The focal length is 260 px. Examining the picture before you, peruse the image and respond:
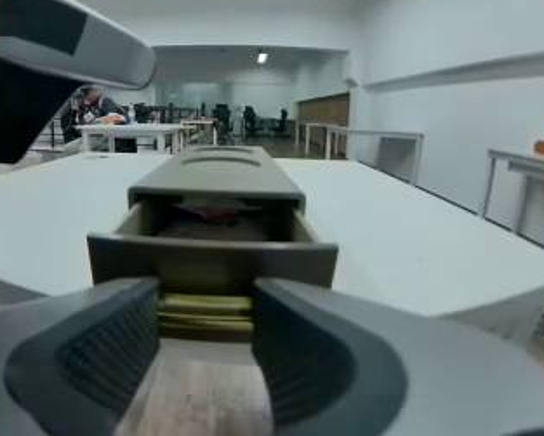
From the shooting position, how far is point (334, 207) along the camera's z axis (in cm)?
37.0

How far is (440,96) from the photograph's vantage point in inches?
103.52

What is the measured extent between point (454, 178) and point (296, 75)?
4.036 m

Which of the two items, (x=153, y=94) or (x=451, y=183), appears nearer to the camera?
(x=451, y=183)

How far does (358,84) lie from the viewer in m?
4.206

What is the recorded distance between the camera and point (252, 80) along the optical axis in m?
5.219

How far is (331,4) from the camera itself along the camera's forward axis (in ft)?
11.968

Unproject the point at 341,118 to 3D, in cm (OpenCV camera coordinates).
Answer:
(147.8, -194.4, 515.8)

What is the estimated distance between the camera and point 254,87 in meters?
5.289

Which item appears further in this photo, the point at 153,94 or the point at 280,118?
the point at 280,118

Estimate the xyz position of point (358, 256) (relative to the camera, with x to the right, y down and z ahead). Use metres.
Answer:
(0.077, 0.035, 0.244)

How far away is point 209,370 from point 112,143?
2.349m

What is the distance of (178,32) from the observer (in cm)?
347.3

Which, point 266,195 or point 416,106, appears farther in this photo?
point 416,106

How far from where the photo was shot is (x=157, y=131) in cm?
190.5

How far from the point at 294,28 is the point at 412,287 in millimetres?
4783

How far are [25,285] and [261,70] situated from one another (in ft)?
19.589
